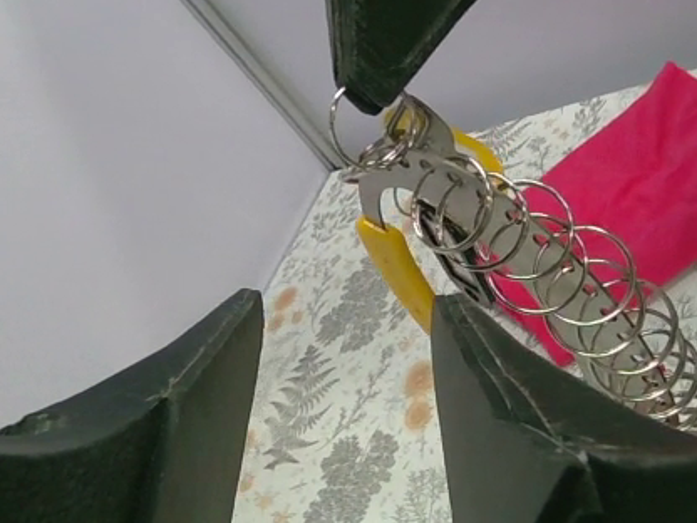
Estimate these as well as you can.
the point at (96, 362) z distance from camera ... 78cm
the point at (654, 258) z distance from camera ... 53cm
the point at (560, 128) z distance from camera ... 75cm
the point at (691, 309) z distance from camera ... 50cm
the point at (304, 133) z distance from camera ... 105cm
